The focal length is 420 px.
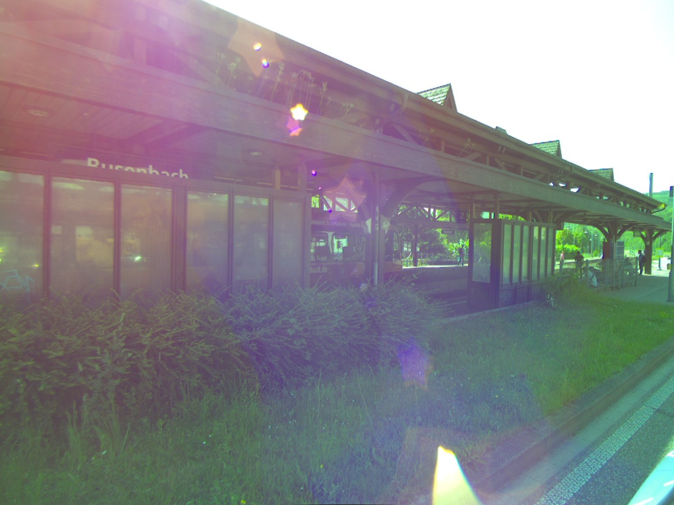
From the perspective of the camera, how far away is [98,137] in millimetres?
5641

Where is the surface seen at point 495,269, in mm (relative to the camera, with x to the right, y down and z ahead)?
(3998, 427, 10432)

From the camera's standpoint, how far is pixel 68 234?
161 inches

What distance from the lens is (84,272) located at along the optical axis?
39.9ft

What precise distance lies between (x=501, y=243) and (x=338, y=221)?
946 cm

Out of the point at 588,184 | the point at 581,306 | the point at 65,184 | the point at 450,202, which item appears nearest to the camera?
the point at 65,184

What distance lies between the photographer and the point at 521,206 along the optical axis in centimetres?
1429

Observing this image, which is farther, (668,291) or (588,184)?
(588,184)

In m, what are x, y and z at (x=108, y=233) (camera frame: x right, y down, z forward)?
(-2.32, -0.19, 4.30)

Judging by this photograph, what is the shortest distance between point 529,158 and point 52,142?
15.6 m

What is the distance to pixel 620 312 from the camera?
893 cm

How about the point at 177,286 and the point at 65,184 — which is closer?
the point at 65,184

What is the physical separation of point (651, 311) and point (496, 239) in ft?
12.3

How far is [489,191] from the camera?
9.99m

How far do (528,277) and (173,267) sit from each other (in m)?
9.87

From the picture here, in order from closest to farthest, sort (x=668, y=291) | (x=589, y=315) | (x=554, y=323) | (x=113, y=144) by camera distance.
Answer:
(x=113, y=144), (x=554, y=323), (x=589, y=315), (x=668, y=291)

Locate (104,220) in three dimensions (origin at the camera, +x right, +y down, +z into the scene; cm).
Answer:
(-234, -31, 427)

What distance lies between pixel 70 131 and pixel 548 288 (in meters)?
10.4

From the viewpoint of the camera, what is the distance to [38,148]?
6.14m

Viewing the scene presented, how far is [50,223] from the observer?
3945 mm

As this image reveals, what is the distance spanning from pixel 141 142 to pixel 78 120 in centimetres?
105

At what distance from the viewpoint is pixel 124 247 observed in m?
4.41
